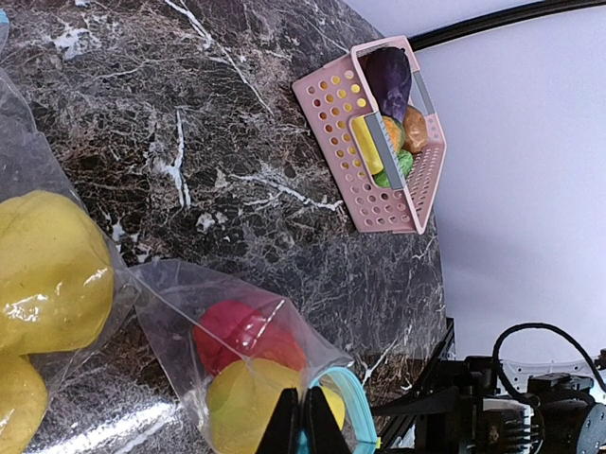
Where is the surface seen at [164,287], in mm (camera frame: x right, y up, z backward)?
(-82, -37, -190)

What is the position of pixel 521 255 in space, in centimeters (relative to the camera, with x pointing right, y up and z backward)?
(53.6, -6.5, -64.0)

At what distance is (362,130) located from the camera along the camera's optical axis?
304mm

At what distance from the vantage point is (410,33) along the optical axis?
2.257ft

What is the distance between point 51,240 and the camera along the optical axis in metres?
0.092

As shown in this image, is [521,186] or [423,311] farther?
[521,186]

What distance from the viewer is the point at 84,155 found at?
160 millimetres

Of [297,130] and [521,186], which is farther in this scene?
[521,186]

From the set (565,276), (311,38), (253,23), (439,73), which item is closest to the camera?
(253,23)

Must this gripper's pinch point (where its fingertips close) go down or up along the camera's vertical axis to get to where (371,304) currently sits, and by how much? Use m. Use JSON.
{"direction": "down", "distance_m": 0.043}

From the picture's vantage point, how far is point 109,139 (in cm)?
17.2

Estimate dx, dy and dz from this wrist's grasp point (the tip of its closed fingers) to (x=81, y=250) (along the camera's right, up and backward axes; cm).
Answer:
(-8.1, 4.6, -1.0)

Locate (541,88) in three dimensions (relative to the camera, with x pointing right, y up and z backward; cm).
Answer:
(57.5, 32.7, -55.7)

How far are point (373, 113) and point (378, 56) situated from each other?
23.3 centimetres

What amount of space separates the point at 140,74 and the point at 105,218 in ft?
0.342

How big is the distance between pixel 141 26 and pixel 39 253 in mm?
191

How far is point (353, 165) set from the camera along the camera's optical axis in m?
0.334

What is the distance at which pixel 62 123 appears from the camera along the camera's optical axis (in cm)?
14.9

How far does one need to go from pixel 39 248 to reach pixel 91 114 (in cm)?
11.3

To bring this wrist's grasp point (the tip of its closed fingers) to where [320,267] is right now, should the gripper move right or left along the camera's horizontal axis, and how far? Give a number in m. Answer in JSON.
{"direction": "right", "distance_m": 0.023}

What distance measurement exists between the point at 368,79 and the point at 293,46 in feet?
0.550

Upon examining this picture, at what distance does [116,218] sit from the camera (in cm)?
17.3

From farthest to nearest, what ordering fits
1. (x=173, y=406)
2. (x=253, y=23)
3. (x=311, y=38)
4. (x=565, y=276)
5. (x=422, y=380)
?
(x=565, y=276) > (x=422, y=380) > (x=311, y=38) > (x=253, y=23) > (x=173, y=406)

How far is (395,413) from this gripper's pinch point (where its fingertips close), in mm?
174

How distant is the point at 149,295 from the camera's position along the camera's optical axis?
0.182 meters

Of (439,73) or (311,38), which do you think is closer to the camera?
(311,38)

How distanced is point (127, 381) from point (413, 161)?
0.471 meters
